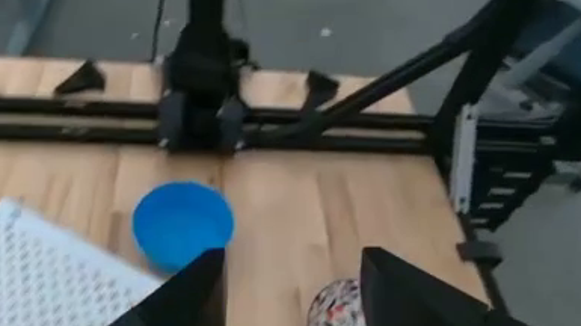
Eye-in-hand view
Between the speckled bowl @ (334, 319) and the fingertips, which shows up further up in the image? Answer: In the image, the fingertips appear further up.
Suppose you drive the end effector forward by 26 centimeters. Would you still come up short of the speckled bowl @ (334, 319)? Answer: yes
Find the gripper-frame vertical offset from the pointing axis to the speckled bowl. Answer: To line the gripper up with the speckled bowl in its own frame, it must move 24.3 centimeters down.
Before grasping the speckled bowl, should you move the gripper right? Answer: yes
